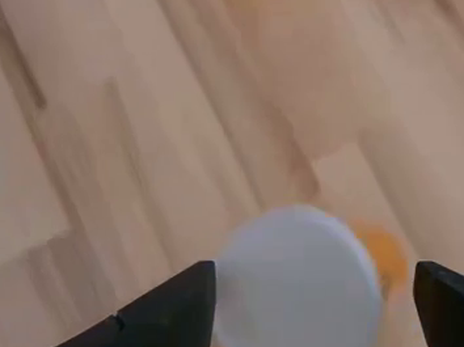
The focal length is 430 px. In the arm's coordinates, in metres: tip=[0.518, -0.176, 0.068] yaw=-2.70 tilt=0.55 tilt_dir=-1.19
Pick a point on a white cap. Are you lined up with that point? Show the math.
White cap: at (299, 299)
Spot straight below the gripper: (320, 277)
Error right in the picture ≈ -0.005 m
Error up in the picture ≈ -0.005 m
Picture right, in the arm's axes = (cos(yaw), sin(yaw)) = (cos(-2.70), sin(-2.70)) = (-0.904, -0.427)
Picture up, in the arm's axes = (-sin(yaw), cos(yaw)) = (0.427, -0.904)
Move = error right × picture right + error up × picture up = -0.005 × (-0.904, -0.427) + (-0.005) × (0.427, -0.904) = (0.002, 0.007) m
New position = tip + move = (0.518, -0.176) + (0.002, 0.007) = (0.520, -0.169) m
Length of the move = √(0.002² + 0.007²) = 0.007 m
Lined up (within 0.02 m)? 0.007 < 0.02, so yes
